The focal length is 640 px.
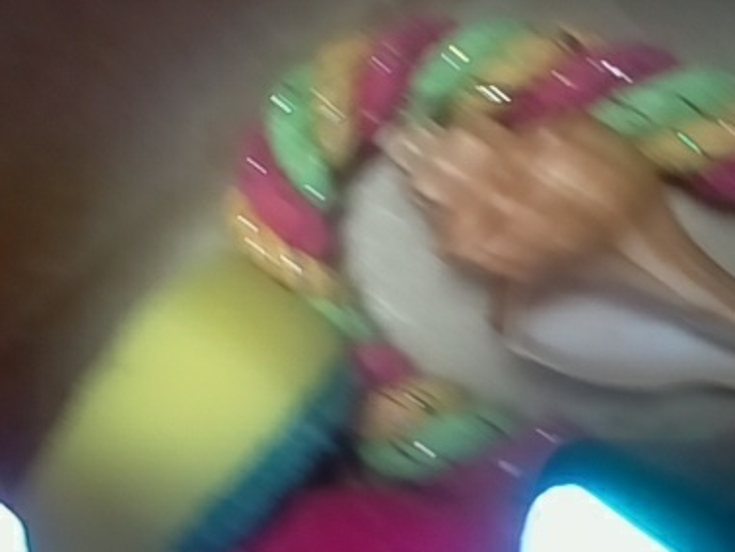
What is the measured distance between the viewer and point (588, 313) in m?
0.100

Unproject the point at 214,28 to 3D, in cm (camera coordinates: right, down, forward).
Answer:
(-2.6, -4.3, 10.9)

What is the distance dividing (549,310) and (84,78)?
0.271 feet

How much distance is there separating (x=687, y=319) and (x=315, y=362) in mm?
54

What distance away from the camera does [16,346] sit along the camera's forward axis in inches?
4.64

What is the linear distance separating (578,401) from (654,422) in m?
0.011

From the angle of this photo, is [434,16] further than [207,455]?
Yes

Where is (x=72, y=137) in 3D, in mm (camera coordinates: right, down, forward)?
(-50, -24, 105)

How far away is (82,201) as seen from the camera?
0.367 ft

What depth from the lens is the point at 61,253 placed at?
115 millimetres

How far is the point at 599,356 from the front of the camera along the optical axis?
0.338 ft

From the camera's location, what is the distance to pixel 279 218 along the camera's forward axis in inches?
4.15

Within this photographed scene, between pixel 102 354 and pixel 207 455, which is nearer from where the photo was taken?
pixel 207 455

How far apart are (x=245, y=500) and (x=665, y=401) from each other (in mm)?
67

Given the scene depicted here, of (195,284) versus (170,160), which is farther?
(170,160)

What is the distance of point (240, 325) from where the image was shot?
8.3 centimetres

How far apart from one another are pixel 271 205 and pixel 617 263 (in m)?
0.052

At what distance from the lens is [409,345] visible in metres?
0.113

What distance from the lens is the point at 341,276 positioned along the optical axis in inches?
4.38

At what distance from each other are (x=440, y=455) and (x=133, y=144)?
7.5cm

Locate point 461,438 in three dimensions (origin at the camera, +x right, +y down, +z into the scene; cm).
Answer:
(1.5, 2.5, 10.2)
